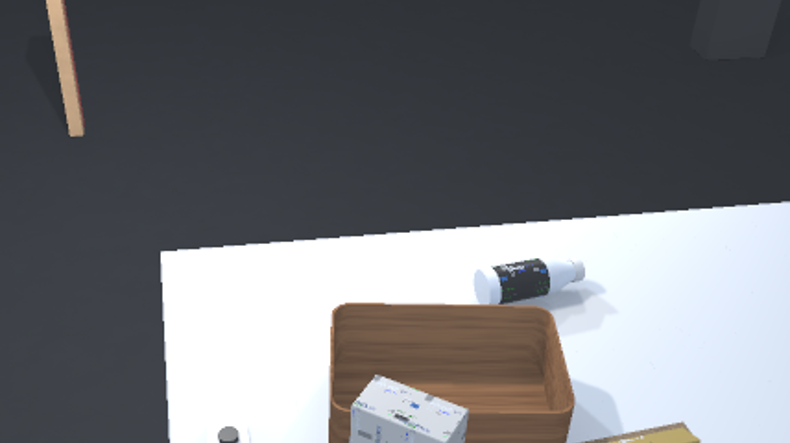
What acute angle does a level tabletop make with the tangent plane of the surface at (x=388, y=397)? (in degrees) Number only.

0

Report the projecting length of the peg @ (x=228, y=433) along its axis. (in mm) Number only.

8

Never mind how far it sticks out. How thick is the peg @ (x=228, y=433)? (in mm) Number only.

22

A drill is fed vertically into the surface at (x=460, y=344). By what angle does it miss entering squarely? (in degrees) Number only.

90

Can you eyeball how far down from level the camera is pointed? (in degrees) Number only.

33

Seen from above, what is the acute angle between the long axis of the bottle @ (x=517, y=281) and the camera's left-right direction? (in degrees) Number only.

21

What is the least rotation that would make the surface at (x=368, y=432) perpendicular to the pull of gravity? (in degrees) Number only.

90

